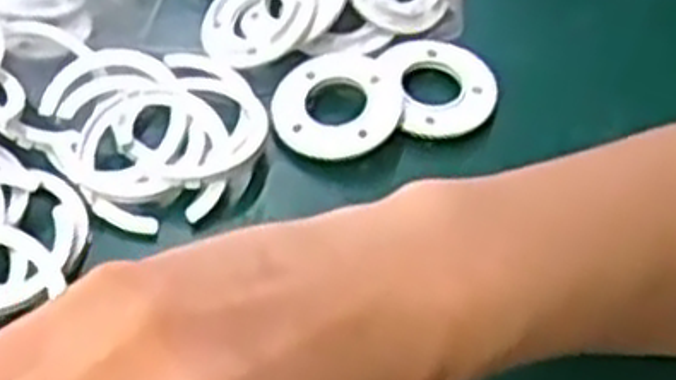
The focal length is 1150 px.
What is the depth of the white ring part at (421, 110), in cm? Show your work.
Edges: (387, 74), (494, 74)
Actual span ≈ 3.8 cm
Span in the image = 494 − 387 = 107 px
Distance = focal length × actual span / span in the image = 1150 × 3.8 / 107 = 40.8 cm
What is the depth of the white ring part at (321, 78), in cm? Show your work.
Edges: (270, 106), (402, 106)
Actual span ≈ 4.6 cm
Span in the image = 402 − 270 = 132 px
Distance = focal length × actual span / span in the image = 1150 × 4.6 / 132 = 40.1 cm
